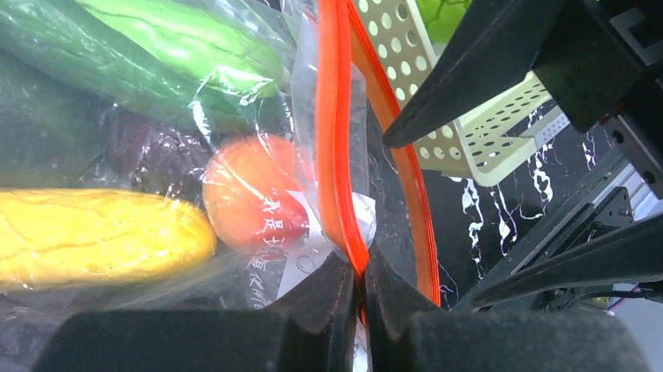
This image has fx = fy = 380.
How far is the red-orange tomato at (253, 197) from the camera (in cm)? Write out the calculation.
Real span: about 5.5 cm
Edge pixels: (241, 138), (263, 246)
Span in pixels = sqrt((263 - 241)^2 + (246 - 138)^2) = 110 px
Distance from the camera = focal length * real span / span in pixels = 380 * 5.5 / 110 = 19.0 cm
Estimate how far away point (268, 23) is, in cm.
22.7
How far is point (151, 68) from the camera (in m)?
0.16
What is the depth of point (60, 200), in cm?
15.8
